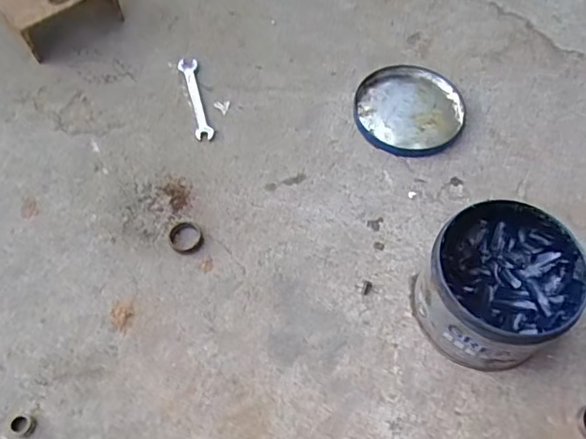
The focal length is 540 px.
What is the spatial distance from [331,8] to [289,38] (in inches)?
2.68

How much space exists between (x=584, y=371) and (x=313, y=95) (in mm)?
393

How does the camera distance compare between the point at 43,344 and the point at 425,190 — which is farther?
the point at 425,190

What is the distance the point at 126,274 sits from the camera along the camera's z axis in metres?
0.51

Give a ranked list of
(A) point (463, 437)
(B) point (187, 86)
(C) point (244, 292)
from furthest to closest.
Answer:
(B) point (187, 86), (C) point (244, 292), (A) point (463, 437)

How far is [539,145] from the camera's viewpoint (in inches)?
23.15

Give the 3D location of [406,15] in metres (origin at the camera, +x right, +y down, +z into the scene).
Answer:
(0.142, -0.255, 0.679)

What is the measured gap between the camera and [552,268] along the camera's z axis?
0.46 metres

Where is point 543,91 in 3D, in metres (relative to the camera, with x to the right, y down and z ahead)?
(0.295, -0.151, 0.630)

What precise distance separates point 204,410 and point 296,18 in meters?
0.48

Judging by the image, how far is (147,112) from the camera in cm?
61.3

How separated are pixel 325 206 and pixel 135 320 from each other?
21.3 centimetres

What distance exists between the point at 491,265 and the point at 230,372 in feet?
0.81

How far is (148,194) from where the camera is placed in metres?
0.56

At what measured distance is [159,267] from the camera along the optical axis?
0.52 m

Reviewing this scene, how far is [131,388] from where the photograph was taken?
45.9 cm

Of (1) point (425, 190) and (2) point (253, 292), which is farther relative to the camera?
(1) point (425, 190)

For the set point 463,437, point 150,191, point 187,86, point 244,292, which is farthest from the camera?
point 187,86

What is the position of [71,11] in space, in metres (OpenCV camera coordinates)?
(-0.251, -0.237, 0.629)

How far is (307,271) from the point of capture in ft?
1.69

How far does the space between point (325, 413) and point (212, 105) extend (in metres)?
0.35

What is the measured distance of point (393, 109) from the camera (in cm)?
60.9

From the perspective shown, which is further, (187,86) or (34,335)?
(187,86)
